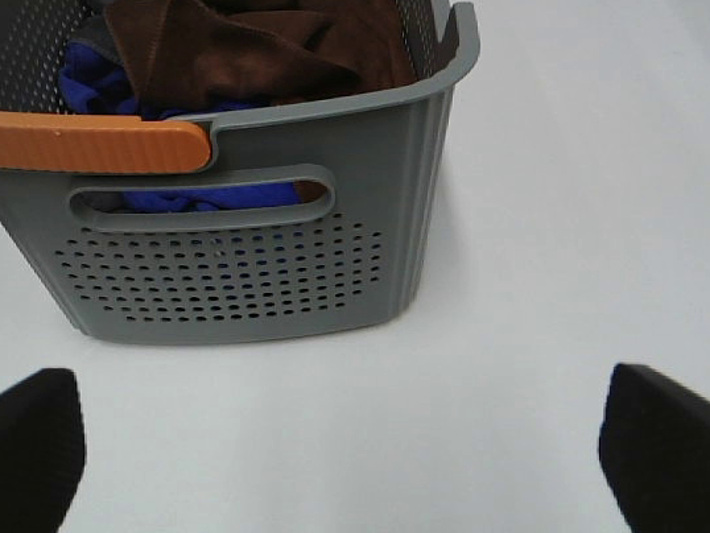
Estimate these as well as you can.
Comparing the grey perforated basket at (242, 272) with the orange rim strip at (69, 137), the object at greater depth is the grey perforated basket.
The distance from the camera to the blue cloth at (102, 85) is 47.2 cm.
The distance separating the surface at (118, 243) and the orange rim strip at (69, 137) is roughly 7.8 cm.
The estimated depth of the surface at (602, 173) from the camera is 51.3 cm.
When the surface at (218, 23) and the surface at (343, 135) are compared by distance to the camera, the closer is the surface at (343, 135).
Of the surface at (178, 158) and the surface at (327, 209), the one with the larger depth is the surface at (327, 209).
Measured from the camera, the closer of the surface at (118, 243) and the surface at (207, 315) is the surface at (118, 243).
